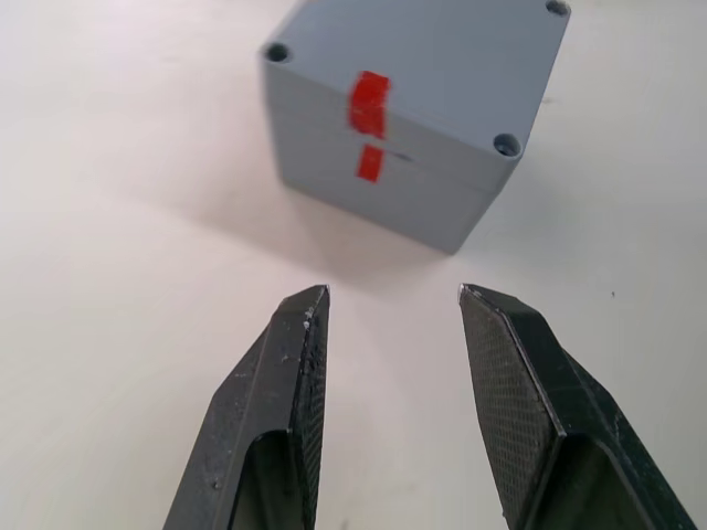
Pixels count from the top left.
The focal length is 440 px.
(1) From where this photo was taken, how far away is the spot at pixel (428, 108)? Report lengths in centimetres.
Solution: 11.9 cm.
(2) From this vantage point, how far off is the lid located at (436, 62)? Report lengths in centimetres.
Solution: 12.8 cm.
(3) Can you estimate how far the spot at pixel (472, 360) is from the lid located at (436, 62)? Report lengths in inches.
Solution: 3.4 in.
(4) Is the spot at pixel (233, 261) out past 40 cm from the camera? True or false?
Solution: False.
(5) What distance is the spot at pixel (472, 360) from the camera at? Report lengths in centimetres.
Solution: 9.5 cm.
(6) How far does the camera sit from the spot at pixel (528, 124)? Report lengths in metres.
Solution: 0.120 m.
